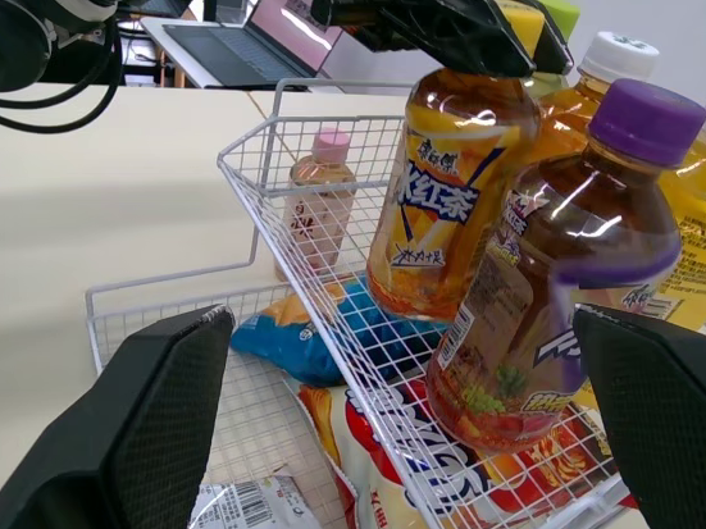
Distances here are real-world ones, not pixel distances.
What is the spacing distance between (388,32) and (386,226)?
0.280 feet

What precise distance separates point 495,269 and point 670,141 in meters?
0.067

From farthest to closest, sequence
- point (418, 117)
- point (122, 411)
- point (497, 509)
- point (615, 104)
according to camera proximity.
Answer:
point (497, 509) > point (418, 117) > point (615, 104) > point (122, 411)

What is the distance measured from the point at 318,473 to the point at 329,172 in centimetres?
22.4

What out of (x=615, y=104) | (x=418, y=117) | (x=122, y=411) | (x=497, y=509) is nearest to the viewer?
(x=122, y=411)

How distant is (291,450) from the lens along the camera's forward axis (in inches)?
13.47

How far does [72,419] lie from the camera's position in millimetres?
62

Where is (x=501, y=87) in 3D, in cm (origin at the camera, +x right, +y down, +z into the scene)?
(5.8, -6.9, 19.6)

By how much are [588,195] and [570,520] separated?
105mm

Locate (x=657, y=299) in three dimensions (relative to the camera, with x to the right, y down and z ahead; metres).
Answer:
(0.128, 0.015, 0.206)

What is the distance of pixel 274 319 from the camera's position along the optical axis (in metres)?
0.357

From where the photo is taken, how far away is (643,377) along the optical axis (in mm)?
77

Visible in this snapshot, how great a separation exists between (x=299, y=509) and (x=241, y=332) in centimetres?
14.6

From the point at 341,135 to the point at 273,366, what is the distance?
0.192 meters

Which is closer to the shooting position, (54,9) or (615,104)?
(615,104)

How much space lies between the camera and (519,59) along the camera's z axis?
7.02 inches

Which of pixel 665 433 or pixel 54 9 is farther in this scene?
pixel 54 9

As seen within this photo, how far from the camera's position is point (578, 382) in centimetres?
18.7

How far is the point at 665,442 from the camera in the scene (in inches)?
2.80

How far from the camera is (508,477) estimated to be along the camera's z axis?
0.264 m

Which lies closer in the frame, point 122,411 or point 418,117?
point 122,411

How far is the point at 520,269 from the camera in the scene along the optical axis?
0.169m

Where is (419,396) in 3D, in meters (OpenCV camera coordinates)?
(0.041, 0.081, 0.304)
